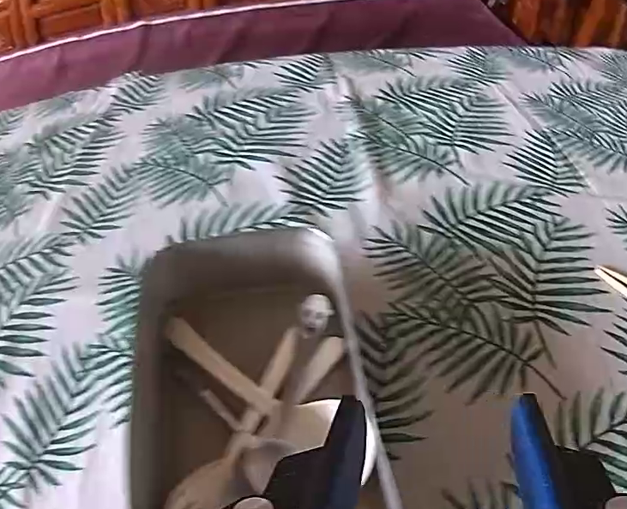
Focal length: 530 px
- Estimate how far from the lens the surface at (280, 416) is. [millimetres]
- I'd say 284 mm.
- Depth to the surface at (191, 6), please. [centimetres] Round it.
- The depth is 116 cm.
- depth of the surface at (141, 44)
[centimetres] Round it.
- The surface at (141, 44) sits about 100 cm away.
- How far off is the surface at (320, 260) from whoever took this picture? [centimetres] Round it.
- That's 33 cm.
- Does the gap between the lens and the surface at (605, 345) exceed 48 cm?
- nope
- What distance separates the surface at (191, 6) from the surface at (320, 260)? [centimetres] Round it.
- Somewhere around 107 cm.
